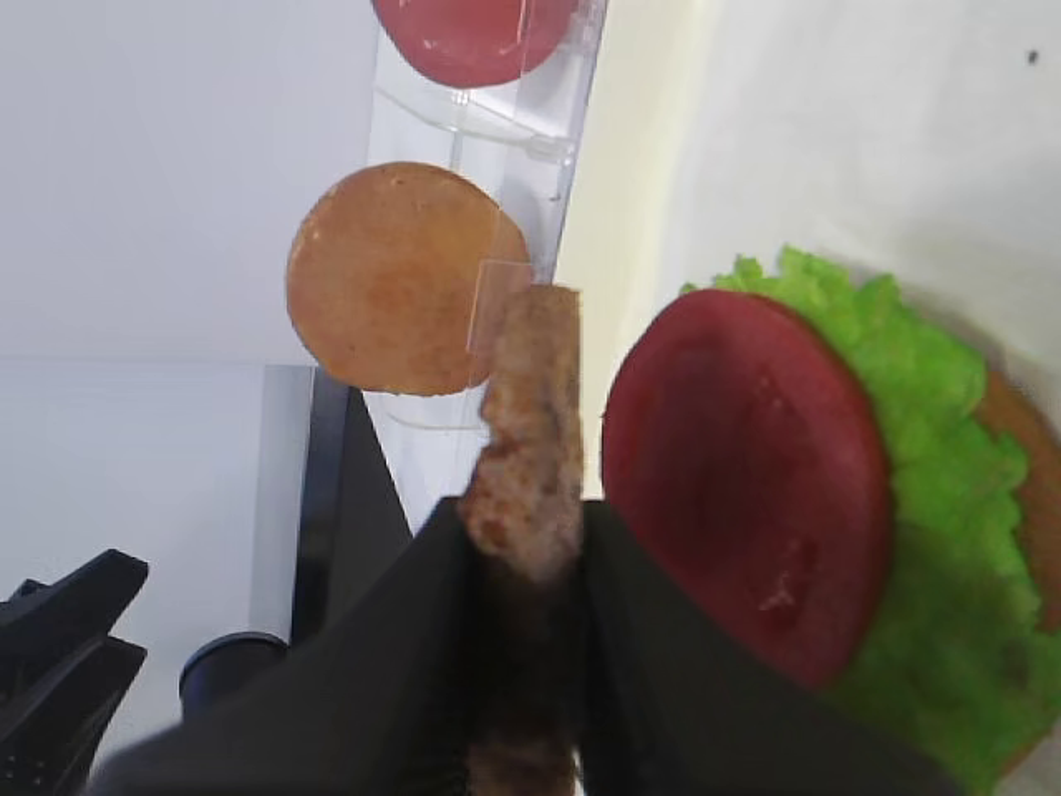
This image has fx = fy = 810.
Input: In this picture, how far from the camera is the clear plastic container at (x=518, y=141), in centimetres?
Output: I'd say 36.1 centimeters.
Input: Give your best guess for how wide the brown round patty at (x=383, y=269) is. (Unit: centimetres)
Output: Looks like 7.2 centimeters.
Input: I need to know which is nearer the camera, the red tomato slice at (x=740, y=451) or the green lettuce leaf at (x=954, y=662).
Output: Going with the green lettuce leaf.
